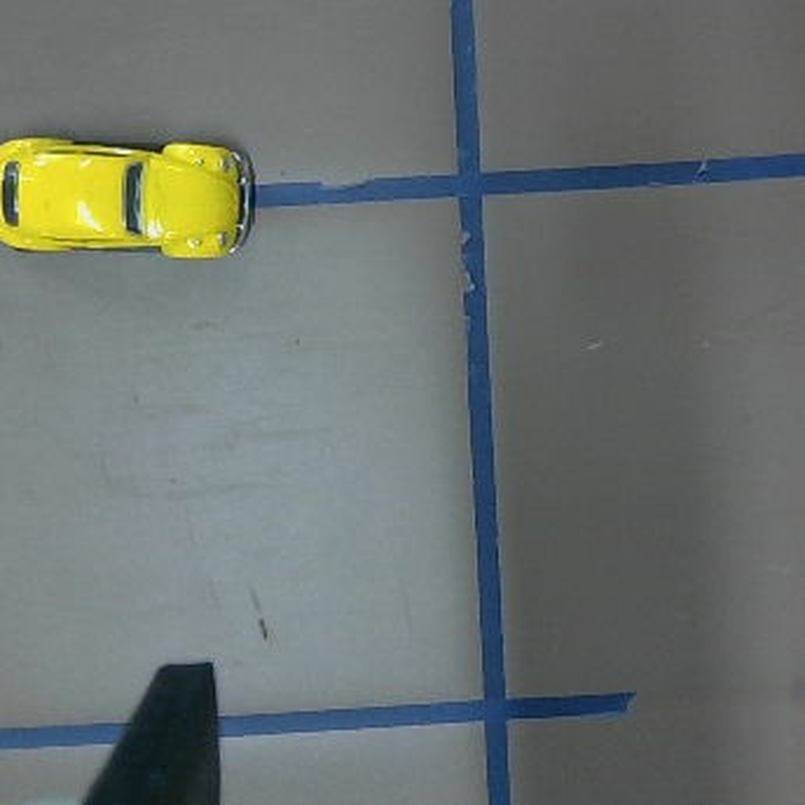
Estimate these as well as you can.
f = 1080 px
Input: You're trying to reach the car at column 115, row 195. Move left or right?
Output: left
